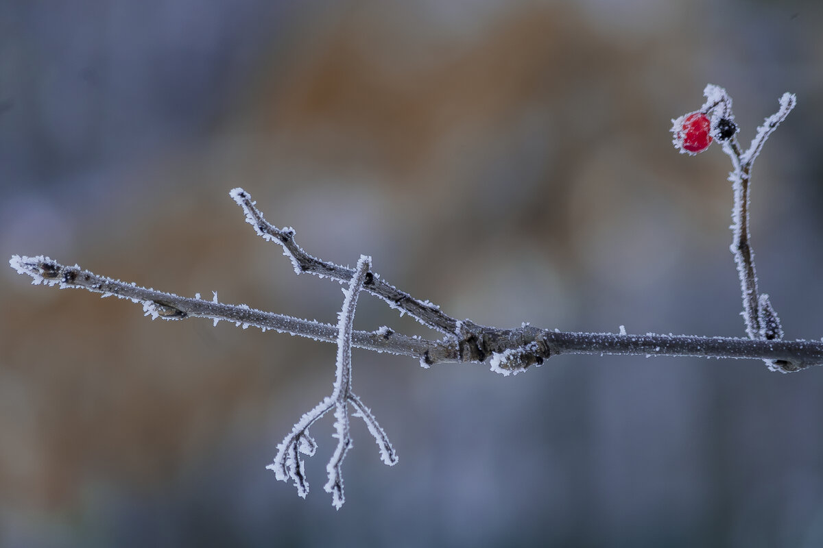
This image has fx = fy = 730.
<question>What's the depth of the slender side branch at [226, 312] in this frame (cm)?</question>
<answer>13.7 centimetres</answer>
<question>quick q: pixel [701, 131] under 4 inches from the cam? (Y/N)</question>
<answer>N</answer>
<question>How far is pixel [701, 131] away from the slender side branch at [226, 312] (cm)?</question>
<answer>10.8 centimetres</answer>
